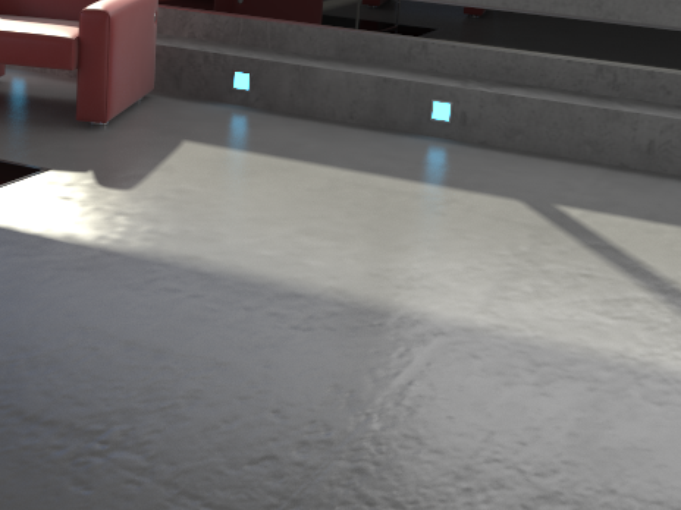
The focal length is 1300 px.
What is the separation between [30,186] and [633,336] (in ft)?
9.02

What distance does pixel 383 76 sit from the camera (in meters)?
7.53

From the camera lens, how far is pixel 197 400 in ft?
12.7

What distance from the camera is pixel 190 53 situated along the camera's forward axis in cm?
796

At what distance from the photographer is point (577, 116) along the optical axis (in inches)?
283

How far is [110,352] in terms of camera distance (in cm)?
415

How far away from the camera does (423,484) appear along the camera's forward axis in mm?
3535

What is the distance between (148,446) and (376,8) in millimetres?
4777

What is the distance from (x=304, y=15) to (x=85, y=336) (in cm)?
420

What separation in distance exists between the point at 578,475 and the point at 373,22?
4.67m

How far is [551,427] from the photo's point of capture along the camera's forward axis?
155 inches

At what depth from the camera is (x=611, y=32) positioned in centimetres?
738

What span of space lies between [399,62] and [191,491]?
491 centimetres

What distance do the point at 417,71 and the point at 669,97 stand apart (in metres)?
1.43

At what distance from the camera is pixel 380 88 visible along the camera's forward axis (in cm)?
756

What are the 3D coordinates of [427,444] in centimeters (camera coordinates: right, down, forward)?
(24, 53, 376)

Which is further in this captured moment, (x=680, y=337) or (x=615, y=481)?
(x=680, y=337)

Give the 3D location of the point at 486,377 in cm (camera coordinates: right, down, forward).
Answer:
(46, 39, 426)

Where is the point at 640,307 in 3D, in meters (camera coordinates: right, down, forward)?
(1.11, 0.19, 5.03)

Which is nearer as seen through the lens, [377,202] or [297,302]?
[297,302]

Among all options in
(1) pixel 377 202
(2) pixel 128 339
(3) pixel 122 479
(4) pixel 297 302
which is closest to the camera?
(3) pixel 122 479

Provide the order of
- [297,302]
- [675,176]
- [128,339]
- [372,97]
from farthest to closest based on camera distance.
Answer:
1. [372,97]
2. [675,176]
3. [297,302]
4. [128,339]

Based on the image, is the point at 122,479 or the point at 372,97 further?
the point at 372,97
